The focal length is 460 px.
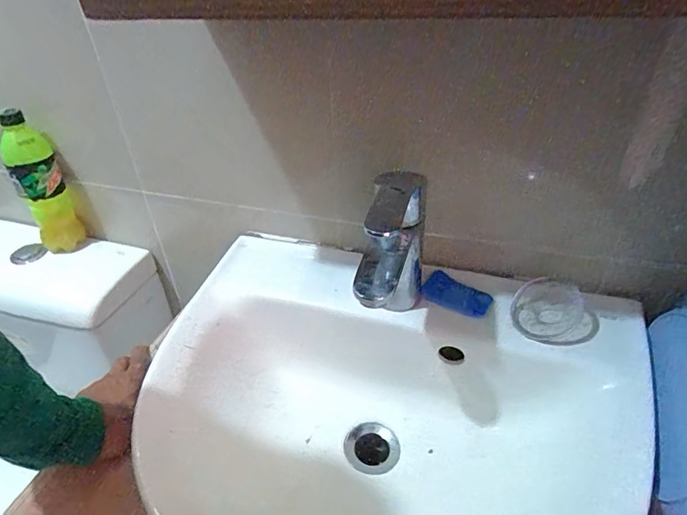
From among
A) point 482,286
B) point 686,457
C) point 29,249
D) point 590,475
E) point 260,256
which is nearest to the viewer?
point 686,457

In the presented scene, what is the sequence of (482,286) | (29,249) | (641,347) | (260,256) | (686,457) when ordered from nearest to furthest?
(686,457)
(641,347)
(482,286)
(260,256)
(29,249)

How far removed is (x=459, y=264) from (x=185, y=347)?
334 mm

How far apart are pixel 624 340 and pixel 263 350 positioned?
39.1 cm

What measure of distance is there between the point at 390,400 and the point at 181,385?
0.797ft

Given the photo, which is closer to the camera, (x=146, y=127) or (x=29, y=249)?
(x=146, y=127)

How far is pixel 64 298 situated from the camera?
894 millimetres

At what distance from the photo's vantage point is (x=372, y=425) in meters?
0.546

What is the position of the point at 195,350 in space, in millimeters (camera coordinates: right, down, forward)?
(-169, 106, 511)

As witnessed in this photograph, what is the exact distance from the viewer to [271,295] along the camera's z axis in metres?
0.554

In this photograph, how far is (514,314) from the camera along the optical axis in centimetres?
49.6

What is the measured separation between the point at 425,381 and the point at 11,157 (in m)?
0.638

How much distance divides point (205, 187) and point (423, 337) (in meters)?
0.355

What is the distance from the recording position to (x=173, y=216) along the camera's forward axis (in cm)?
81.8

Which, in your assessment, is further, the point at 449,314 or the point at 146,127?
the point at 146,127

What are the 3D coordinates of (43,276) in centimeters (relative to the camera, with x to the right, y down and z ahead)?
(-59.6, 3.9, 88.2)

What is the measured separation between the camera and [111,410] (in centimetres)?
48.7

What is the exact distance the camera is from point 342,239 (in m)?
0.581

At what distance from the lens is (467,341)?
488 millimetres

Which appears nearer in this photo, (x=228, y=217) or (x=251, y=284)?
(x=251, y=284)

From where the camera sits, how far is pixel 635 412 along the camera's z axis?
416 millimetres

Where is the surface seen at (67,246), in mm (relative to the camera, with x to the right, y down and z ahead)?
(-443, -17, 716)

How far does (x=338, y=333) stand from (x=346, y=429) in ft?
0.379
